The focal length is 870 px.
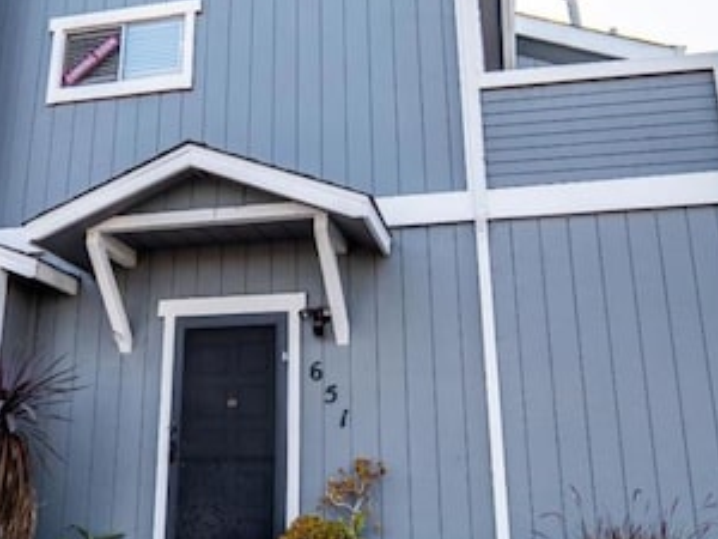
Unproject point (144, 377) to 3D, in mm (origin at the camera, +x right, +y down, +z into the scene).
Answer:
(-1519, 756, 6084)

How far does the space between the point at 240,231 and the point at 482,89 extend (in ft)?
6.53

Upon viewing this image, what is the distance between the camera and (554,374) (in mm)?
5635

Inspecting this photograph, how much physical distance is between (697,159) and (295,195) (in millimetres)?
2620

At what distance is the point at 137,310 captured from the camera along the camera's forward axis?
20.4 feet

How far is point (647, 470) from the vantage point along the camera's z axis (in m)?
5.39

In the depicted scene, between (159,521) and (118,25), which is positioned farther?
(118,25)

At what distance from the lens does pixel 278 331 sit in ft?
19.8

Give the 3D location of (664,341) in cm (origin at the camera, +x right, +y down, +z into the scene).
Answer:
(186, 43, 556)

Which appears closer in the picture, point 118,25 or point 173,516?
point 173,516

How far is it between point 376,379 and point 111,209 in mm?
2110

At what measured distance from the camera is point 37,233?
228 inches

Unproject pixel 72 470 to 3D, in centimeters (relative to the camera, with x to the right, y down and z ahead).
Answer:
(-201, 140, 602)

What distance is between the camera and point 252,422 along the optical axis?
5.94 m

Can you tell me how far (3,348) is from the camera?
5.86 meters

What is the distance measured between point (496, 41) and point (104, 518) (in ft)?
19.5

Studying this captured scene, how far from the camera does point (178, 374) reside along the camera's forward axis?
19.9 ft

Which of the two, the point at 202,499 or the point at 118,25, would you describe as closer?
the point at 202,499

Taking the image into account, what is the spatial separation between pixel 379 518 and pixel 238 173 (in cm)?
237

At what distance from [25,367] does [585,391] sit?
3.82 m

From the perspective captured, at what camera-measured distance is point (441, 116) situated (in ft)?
20.4
